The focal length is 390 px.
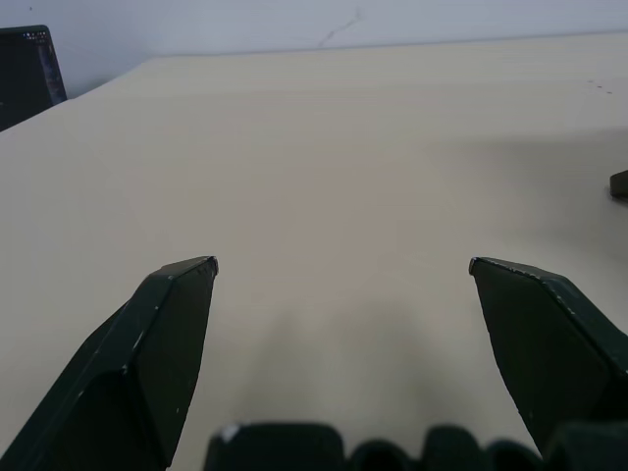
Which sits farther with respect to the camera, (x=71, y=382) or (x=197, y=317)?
(x=197, y=317)

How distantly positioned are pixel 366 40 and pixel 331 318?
0.516m

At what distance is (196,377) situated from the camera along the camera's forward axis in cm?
8.3

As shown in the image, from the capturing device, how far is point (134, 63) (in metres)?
0.569

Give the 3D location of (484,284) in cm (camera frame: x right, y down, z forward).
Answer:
(4.3, 1.2, 9.7)

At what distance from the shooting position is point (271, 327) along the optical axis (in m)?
0.134

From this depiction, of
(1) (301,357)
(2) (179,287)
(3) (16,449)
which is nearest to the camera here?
(3) (16,449)

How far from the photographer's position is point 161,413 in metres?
0.066

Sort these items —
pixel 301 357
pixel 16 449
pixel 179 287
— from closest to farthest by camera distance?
pixel 16 449, pixel 179 287, pixel 301 357

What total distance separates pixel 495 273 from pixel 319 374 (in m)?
0.060

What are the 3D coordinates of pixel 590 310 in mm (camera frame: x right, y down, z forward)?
(49, 13, 67)

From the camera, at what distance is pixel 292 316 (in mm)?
139

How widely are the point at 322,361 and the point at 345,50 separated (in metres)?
0.531

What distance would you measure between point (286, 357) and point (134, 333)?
0.225ft

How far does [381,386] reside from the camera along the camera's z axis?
111 mm

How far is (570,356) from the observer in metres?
0.066

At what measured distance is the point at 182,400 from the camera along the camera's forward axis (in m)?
0.075

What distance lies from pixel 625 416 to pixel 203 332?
3.16 inches

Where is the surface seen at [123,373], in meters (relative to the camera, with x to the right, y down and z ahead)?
(-0.029, 0.021, 0.058)

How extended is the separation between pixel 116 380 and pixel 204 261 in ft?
0.134

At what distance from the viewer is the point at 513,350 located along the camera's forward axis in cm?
8.2

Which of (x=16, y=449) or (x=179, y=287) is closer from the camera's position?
(x=16, y=449)

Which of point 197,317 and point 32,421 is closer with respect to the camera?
point 32,421
